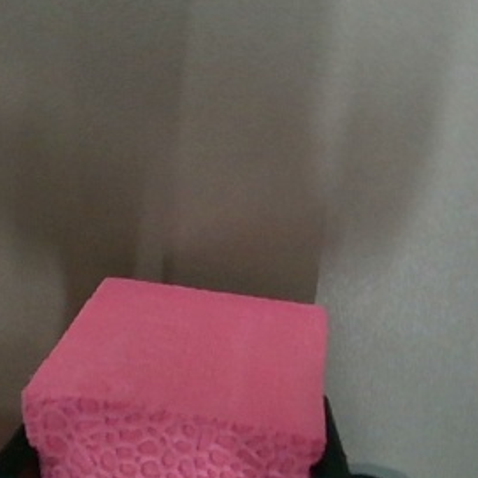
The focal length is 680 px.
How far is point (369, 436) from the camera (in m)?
0.20
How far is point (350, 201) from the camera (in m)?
0.18
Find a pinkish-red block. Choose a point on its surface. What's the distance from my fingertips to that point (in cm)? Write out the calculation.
Where the fingertips would meet: pixel (182, 454), depth ~ 16.4 cm
Pinkish-red block: pixel (174, 413), depth ~ 12.6 cm
Forward = object depth - fingertip depth = 12.6 - 16.4 = -3.8 cm
Right of the fingertips ~ 0.1 cm
Down from the fingertips ~ -2.2 cm
Straight-line distance = sqrt(forward**2 + right**2 + down**2) = sqrt((-3.8)**2 + 0.1**2 + (-2.2)**2) = 4.4 cm
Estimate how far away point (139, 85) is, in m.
0.18
